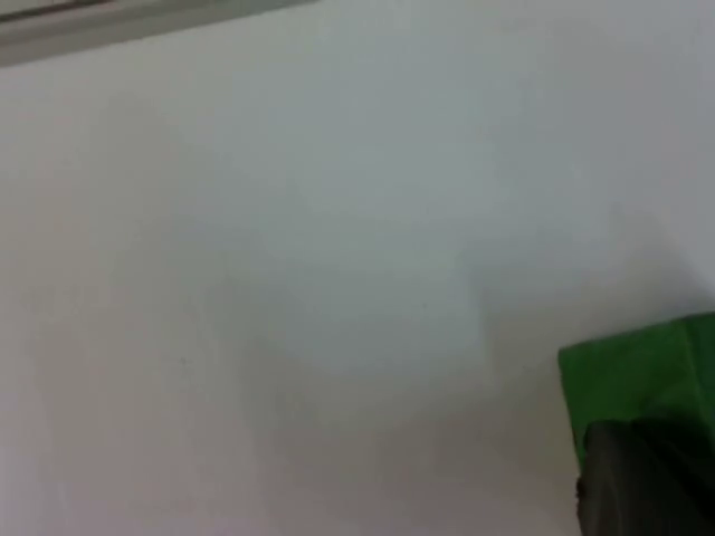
Question: Between the point at (331, 319) and the point at (317, 421), what's the distance?
Options: 23 millimetres | 13 millimetres | 44 millimetres | 7 millimetres
Answer: 23 millimetres

Question: What distance is the point at (331, 319) from the camera at?
Options: 160 millimetres | 89 millimetres
Answer: 160 millimetres

Question: Give me the depth of the point at (317, 421).
Options: 154 millimetres | 305 millimetres | 606 millimetres | 1202 millimetres
Answer: 154 millimetres

Question: how far past the point at (110, 463) is the point at (666, 254), depth-wise
Options: 19 millimetres | 29 millimetres | 44 millimetres
Answer: 29 millimetres

Question: Let me know the depth of the point at (459, 493).
Options: 154 millimetres | 73 millimetres
Answer: 154 millimetres

Question: Estimate depth: the point at (183, 370).
Options: 287 millimetres | 153 millimetres | 81 millimetres
Answer: 153 millimetres

